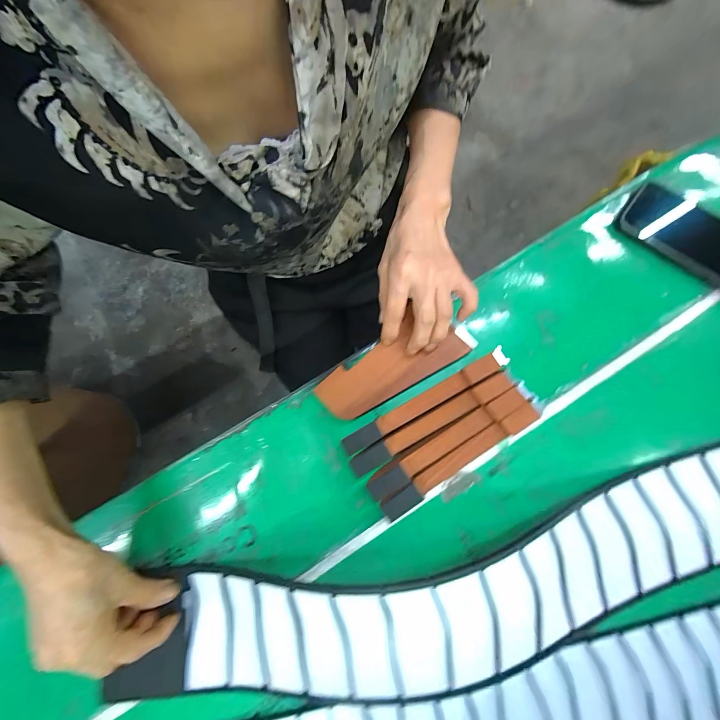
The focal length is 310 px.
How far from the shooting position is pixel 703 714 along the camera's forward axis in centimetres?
25.8

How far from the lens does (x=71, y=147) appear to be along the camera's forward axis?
171 millimetres

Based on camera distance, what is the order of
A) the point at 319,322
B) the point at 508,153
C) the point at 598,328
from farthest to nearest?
the point at 508,153
the point at 319,322
the point at 598,328

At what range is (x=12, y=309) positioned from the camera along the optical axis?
22.8 centimetres

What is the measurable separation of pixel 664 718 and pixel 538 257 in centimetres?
42.3

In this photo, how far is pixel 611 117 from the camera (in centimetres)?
116.7

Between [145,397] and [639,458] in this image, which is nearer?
[639,458]

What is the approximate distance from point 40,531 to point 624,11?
7.885 feet

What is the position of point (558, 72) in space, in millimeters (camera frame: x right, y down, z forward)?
(831, -1202, 1314)

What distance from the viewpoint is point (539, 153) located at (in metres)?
1.199

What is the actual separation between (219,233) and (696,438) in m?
0.462

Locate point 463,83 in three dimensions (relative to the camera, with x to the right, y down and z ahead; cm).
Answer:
(9.5, -25.3, 28.8)

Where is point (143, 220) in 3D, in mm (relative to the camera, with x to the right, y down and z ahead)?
(-141, -91, 206)

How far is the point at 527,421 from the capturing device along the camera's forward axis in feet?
0.792

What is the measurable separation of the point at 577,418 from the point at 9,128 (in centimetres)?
46.0

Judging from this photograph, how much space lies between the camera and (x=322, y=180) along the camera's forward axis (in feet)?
0.704

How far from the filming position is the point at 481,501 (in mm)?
299

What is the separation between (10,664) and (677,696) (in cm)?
57.4

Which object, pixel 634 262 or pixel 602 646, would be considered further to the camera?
pixel 634 262

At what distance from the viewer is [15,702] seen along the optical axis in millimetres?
276

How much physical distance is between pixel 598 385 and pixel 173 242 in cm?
41.1

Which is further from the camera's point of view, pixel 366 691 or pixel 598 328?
pixel 598 328

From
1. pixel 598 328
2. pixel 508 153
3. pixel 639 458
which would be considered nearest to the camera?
pixel 639 458
